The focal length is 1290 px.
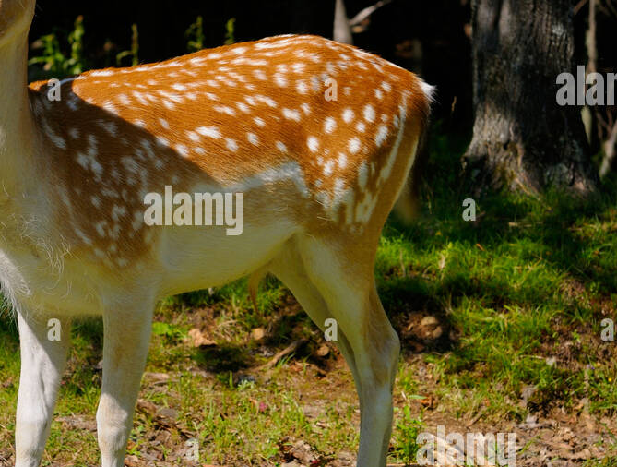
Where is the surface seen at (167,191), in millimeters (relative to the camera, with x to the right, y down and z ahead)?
(-568, -170, 5157)

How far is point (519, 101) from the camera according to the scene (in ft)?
29.4

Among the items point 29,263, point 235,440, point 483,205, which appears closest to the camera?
point 29,263

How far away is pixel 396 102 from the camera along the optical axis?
5.96 m

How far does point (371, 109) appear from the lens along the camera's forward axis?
230 inches

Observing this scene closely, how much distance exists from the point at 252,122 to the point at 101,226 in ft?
2.91

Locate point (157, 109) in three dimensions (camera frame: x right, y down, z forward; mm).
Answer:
(-633, -521, 5368)

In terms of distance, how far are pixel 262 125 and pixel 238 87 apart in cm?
23

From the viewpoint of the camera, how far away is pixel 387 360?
5851 mm

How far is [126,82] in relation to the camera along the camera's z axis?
18.0ft

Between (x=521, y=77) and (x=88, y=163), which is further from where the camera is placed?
(x=521, y=77)

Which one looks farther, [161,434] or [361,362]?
[161,434]

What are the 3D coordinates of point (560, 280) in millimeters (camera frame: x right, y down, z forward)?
(1545, 288, 8092)

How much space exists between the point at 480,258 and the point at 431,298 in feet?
1.49

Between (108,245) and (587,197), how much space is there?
15.6 ft

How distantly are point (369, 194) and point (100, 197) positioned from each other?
1326 mm

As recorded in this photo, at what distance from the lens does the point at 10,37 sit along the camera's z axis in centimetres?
455

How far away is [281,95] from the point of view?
5.66m

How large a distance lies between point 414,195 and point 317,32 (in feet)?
14.9

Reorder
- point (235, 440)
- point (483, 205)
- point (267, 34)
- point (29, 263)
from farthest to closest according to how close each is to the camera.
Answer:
point (267, 34)
point (483, 205)
point (235, 440)
point (29, 263)

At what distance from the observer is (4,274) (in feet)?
16.3

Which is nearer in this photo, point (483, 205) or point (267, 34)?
point (483, 205)

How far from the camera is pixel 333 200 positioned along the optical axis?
5.59 meters
